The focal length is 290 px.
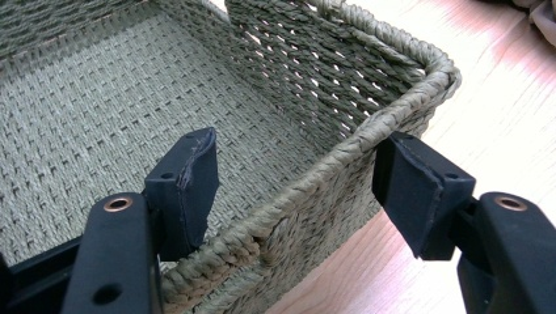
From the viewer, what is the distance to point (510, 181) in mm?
196

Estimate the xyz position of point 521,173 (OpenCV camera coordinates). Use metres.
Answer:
(0.171, 0.011, 0.199)

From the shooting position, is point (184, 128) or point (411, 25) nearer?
point (184, 128)

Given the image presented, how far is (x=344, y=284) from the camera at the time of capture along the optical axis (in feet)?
0.557

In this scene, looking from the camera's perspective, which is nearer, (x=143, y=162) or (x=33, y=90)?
(x=143, y=162)

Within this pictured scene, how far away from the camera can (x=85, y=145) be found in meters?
0.233

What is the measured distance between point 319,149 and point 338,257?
0.258ft

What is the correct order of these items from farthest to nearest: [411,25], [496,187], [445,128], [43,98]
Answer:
[411,25] → [43,98] → [445,128] → [496,187]

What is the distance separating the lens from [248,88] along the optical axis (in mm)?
257

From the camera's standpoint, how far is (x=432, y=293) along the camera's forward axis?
16.3 centimetres

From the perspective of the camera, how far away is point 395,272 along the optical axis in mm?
171

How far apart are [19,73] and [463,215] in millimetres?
376

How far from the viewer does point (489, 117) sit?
227 millimetres

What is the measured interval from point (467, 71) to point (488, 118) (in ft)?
0.186

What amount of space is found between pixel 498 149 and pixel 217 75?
0.789ft

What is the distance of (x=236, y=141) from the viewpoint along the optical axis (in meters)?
0.227

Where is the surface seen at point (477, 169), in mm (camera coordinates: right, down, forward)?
(144, 9, 203)
